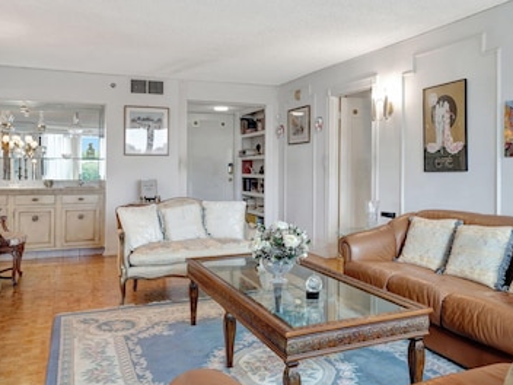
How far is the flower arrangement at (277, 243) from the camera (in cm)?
282.2
